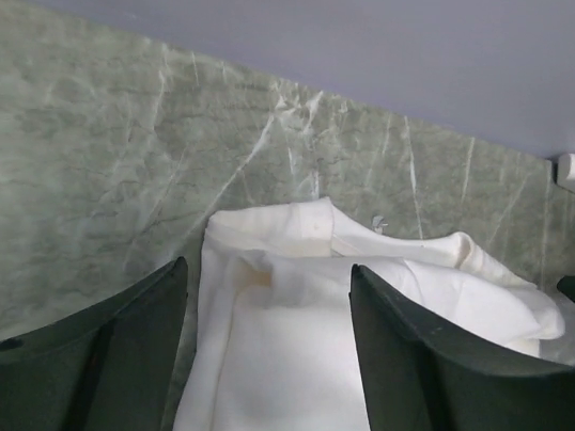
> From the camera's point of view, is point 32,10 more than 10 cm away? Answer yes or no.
Yes.
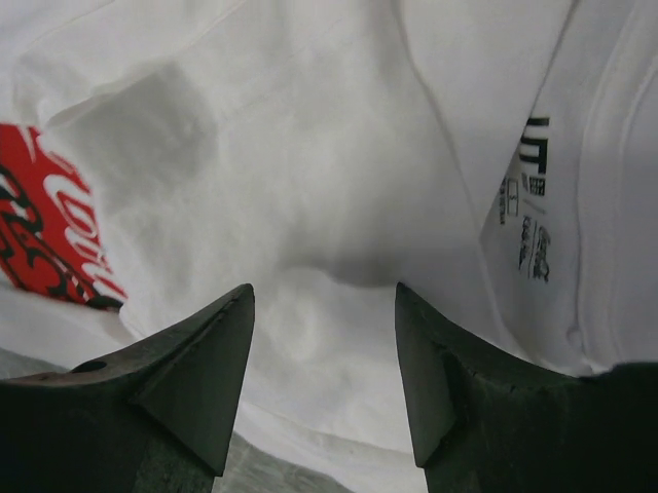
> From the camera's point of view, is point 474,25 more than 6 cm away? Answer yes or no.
Yes.
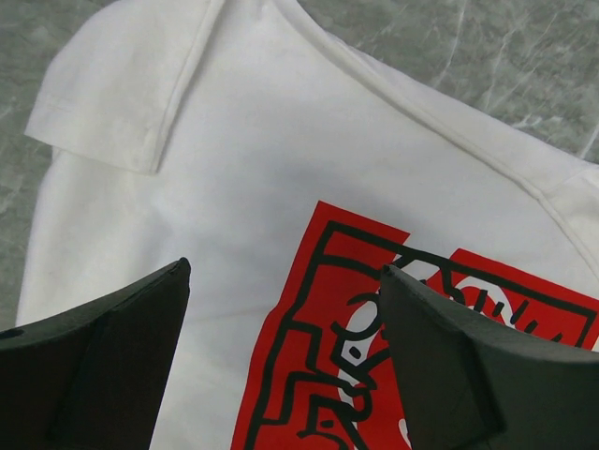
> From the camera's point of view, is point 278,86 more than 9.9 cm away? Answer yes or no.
Yes.
